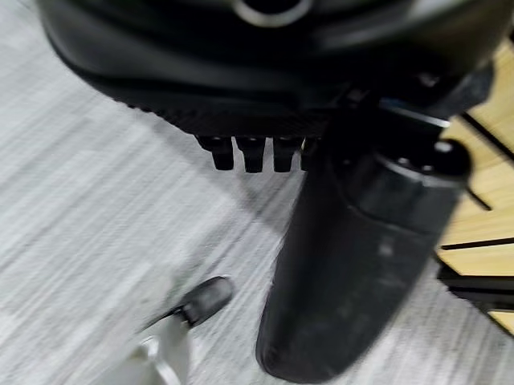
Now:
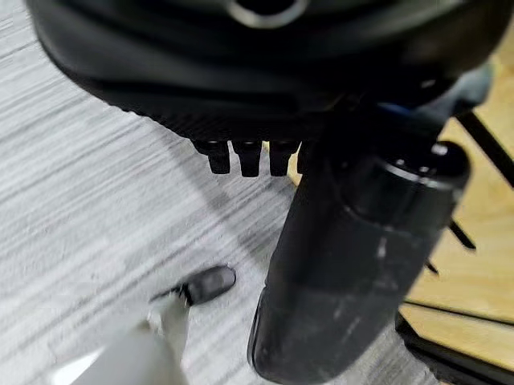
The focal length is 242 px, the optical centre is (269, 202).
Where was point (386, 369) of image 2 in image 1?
[436, 314]
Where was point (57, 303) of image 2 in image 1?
[114, 339]
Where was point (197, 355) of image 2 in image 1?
hidden
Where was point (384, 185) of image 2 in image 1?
on the gripper
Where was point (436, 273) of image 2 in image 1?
[489, 209]
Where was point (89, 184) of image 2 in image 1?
[112, 209]
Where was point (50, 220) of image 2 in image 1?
[81, 256]
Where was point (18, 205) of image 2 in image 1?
[39, 249]
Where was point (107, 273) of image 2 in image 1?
[158, 295]
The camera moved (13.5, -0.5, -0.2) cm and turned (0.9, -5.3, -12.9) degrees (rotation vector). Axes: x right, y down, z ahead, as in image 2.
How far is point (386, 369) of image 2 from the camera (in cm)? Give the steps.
Same point in image 1: (436, 314)
Lens distortion: small
Without the rotation = (436, 314) rotated by (-0.9, 5.3, 12.9) degrees = (440, 366)
Disparity in x = 440 - 386 = 54 px
Pixels from centre = 440 - 269 = 171 px
Depth = (focal length · move right - pixels from centre · move ahead) / disparity = (242 · 13.5 - 171 · (-0.2)) / 54 = (3267 - (-34.2)) / 54 = 3301.2 / 54 = 61.1 cm
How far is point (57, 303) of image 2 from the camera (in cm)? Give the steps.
Same point in image 1: (114, 339)
Lens distortion: small
Without the rotation = (114, 339) rotated by (-0.9, 5.3, 12.9) degrees = (118, 302)
Disparity in x = 118 - 57 = 61 px
Pixels from centre = 118 - 269 = -151 px
Depth = (focal length · move right - pixels from centre · move ahead) / disparity = (242 · 13.5 - (-151) · (-0.2)) / 61 = (3267 - 30.2) / 61 = 3236.8 / 61 = 53.1 cm
